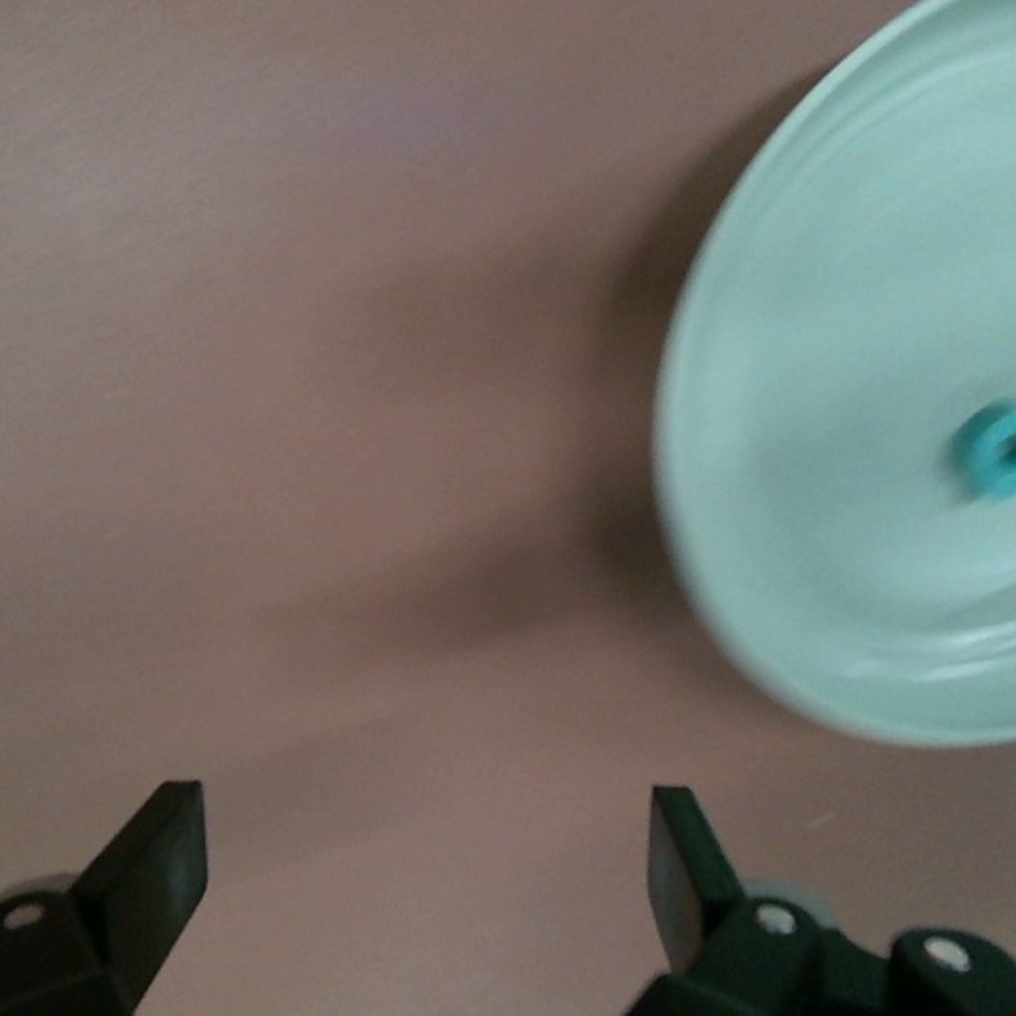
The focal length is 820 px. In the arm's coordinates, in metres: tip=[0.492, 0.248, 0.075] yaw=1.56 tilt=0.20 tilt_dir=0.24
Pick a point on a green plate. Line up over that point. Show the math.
Green plate: pixel (890, 263)
Spot straight below the gripper: (434, 627)
Offset right in the picture ≈ 0.119 m
Offset up in the picture ≈ 0.102 m
Picture right, in the arm's axes = (cos(yaw), sin(yaw)) = (cos(1.56), sin(1.56)) = (0.011, 1.000)
Picture up, in the arm's axes = (-sin(yaw), cos(yaw)) = (-1.000, 0.011)
Move = offset right × picture right + offset up × picture up = 0.119 × (0.011, 1.000) + 0.102 × (-1.000, 0.011) = (-0.101, 0.120) m
Target = tip + move = (0.492, 0.248) + (-0.101, 0.120) = (0.391, 0.368) m
Distance to move = √((-0.101)² + 0.120²) = 0.157 m
Lined up before moving (within 0.02 m)? 0.157 ≥ 0.02, so no
